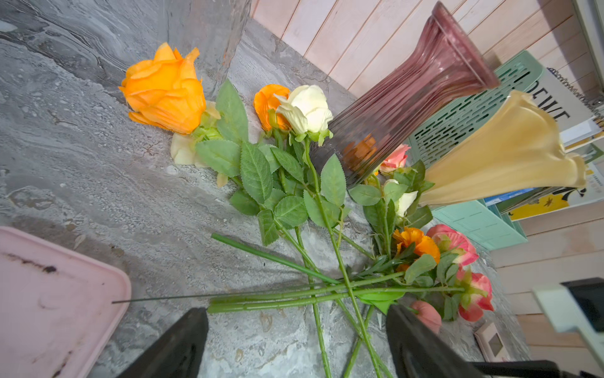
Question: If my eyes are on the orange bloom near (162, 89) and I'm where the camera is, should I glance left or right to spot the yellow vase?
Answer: right

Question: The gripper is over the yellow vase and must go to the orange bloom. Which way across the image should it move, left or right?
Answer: left

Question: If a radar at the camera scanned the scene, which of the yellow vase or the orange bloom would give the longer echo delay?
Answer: the yellow vase

